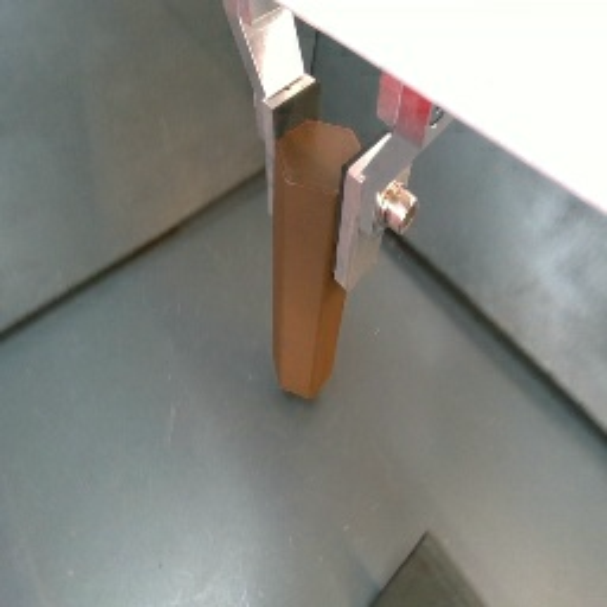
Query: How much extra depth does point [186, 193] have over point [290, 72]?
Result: 12.0cm
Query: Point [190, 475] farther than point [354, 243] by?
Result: 5.7cm
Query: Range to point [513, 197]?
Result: 22.6cm
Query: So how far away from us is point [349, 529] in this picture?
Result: 17.8cm
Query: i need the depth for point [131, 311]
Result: 22.9cm
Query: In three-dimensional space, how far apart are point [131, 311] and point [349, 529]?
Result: 15.8cm
